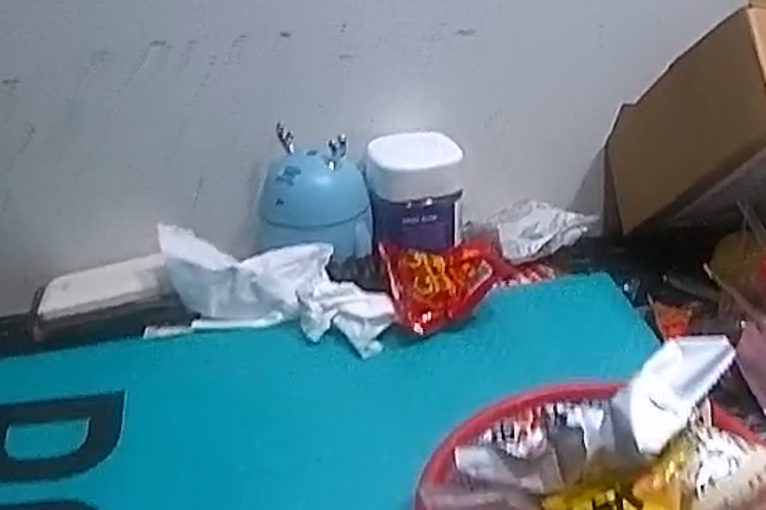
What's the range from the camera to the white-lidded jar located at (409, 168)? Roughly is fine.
Seen from the camera, the white-lidded jar located at (409, 168) lies at a depth of 24 inches.

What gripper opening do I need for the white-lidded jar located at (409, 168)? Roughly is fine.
Edge to edge, the white-lidded jar located at (409, 168) spans 3 inches.

